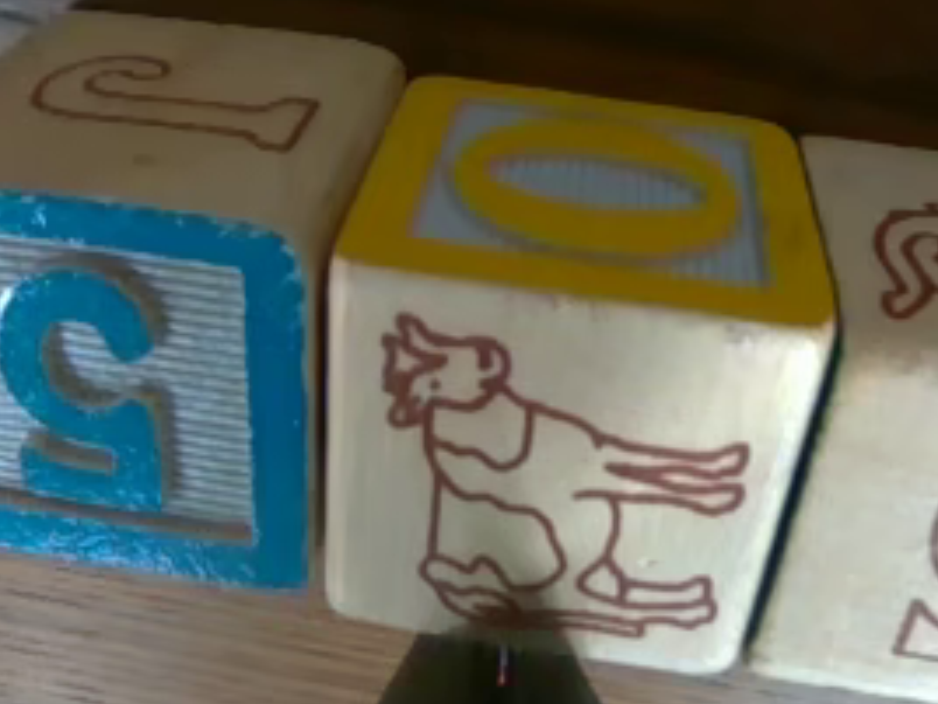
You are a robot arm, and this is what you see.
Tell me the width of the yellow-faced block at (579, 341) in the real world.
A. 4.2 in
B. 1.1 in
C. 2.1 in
B
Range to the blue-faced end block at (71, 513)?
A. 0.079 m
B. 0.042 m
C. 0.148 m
A
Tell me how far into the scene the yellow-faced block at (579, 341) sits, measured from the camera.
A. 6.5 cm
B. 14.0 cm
A
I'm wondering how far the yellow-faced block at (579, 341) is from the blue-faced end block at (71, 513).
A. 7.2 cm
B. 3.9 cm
B
